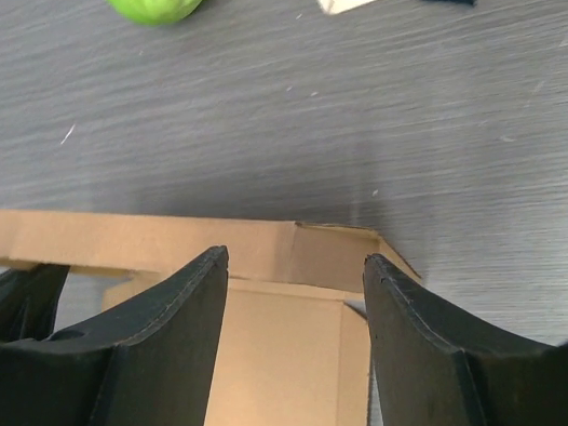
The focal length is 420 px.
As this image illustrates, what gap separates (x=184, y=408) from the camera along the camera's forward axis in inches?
3.82

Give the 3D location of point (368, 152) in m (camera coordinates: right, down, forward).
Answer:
(0.063, -0.045, 0.311)

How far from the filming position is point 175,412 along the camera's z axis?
91 mm

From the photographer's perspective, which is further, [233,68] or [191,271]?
[233,68]

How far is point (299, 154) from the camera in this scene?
332 millimetres

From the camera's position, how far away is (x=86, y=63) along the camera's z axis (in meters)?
0.412

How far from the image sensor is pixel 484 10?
0.280 metres

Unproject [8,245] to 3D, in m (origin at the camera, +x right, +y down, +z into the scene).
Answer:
(-0.158, 0.019, 0.248)

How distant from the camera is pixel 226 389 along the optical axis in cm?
35.5

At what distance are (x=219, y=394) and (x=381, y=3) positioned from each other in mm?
335

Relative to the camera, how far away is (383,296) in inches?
4.33

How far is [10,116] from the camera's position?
45.1cm

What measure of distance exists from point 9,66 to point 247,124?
0.956 feet

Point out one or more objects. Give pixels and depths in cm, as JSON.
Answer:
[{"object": "box", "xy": [280, 372], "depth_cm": 33.7}]

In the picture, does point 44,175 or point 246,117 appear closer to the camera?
point 246,117

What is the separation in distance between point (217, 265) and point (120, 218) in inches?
4.63

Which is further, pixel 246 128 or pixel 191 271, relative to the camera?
pixel 246 128

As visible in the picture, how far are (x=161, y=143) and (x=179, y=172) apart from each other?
3.3 centimetres
